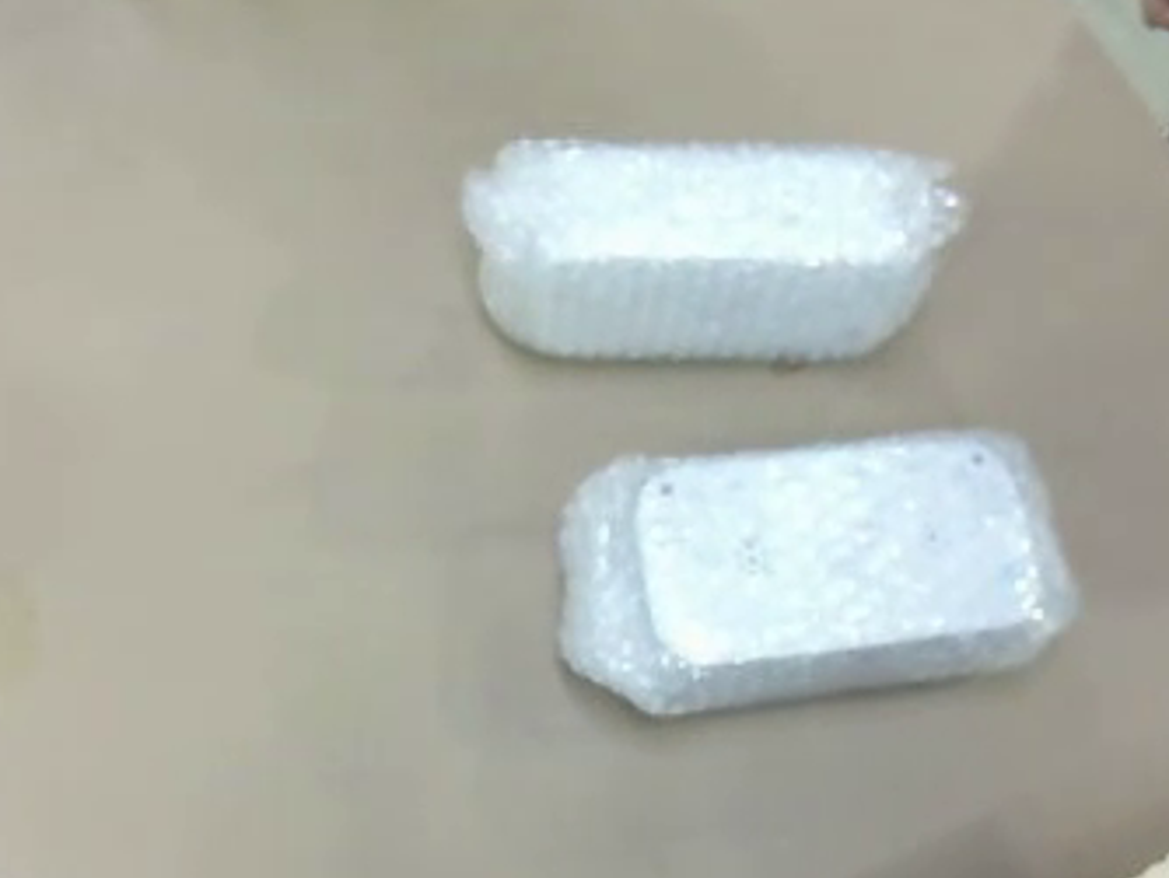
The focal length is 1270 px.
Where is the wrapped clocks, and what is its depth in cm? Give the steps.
Position in the image: (712, 253)
Opposite edges: (473, 248), (939, 256)
Size in the image = sqrt((939 - 473)^2 + (256 - 248)^2) = 466 px
True size ≈ 16.6 cm
Distance = focal length * true size / size in the image = 1270 * 16.6 / 466 = 45.2 cm
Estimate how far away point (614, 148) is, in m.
0.432
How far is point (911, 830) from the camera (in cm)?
43.3
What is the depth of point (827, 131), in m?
0.531
